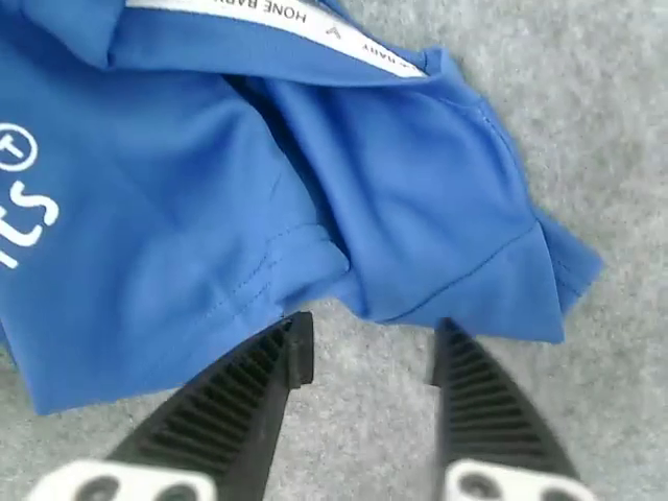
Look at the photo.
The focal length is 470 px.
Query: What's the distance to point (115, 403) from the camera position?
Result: about 19.8 centimetres
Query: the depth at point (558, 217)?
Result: about 19.0 centimetres
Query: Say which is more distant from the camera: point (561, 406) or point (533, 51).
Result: point (561, 406)
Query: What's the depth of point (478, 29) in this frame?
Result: about 17.0 centimetres
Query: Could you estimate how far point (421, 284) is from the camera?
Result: about 17.8 centimetres
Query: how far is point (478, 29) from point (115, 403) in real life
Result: about 20.5 centimetres
